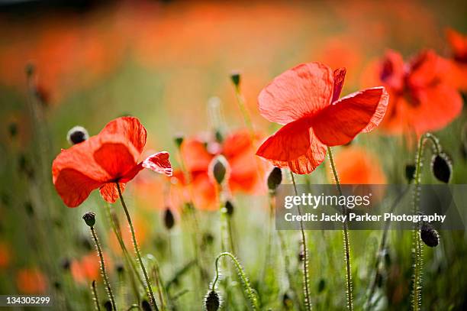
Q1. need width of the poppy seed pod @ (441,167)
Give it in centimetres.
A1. Just about 1.1 centimetres.

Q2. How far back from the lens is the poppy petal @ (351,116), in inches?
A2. Looks like 17.9 inches.

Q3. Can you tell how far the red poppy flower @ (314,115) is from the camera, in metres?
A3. 0.468 metres from the camera.

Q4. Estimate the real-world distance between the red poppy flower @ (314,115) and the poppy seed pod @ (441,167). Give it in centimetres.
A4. I get 9.0 centimetres.

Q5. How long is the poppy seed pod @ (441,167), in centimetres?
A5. Somewhere around 1.6 centimetres.

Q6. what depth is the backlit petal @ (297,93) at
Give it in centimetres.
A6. The camera is 45.7 centimetres from the backlit petal @ (297,93).

